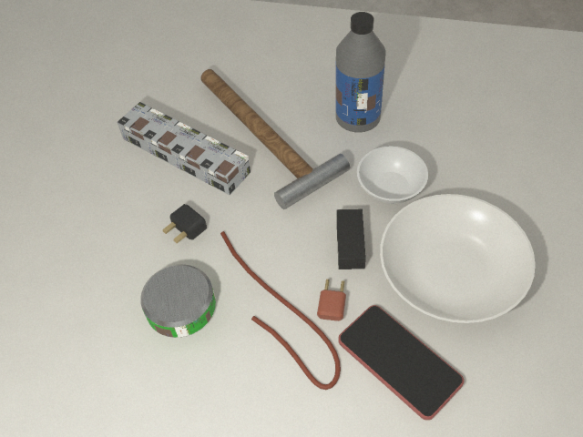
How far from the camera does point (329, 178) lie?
929 mm

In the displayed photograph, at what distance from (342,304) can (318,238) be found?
11.2 centimetres

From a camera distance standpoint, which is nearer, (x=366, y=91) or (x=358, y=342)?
(x=358, y=342)

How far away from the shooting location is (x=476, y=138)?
981 mm

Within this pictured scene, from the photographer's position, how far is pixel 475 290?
2.721 feet

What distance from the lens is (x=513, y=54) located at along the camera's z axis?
1.08 meters

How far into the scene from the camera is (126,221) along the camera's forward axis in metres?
0.92

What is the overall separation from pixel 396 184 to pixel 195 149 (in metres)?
0.28

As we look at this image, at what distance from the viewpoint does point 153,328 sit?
0.82 m

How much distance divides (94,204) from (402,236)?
0.42 meters

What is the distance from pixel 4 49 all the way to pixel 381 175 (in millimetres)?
666

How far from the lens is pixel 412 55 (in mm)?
1092

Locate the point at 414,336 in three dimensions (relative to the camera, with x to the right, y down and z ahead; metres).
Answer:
(0.144, 0.138, 0.794)

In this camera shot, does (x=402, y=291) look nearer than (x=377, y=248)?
Yes

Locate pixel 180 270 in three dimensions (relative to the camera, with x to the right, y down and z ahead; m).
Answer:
(-0.133, 0.063, 0.831)

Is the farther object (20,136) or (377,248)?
(20,136)

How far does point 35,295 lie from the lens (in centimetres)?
86.2

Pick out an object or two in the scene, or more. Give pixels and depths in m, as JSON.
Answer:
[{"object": "bowl", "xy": [457, 259], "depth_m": 0.858}, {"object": "bottle", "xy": [360, 76], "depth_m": 0.911}]
